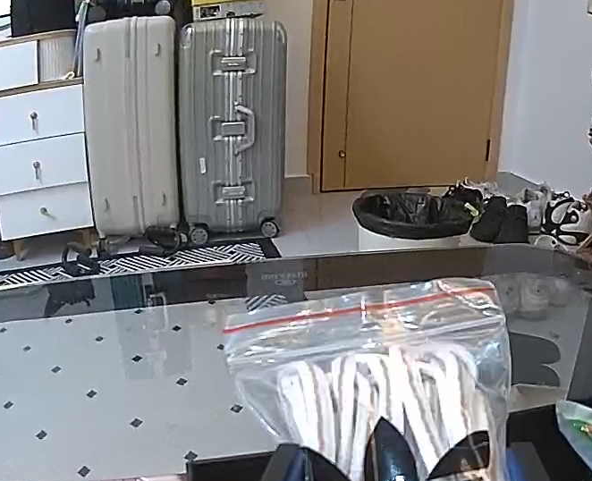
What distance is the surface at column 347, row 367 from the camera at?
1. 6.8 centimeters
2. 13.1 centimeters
2. 13.1 centimeters
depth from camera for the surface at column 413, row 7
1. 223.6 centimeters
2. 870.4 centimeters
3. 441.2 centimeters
1. 223.6 centimeters
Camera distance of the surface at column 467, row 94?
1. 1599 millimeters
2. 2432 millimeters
2. 2432 millimeters
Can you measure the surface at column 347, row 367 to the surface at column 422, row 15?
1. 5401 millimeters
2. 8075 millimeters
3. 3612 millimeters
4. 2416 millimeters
4. 2416 millimeters
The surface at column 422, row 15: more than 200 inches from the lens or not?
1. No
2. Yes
1. No
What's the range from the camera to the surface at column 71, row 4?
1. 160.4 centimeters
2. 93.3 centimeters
1. 160.4 centimeters
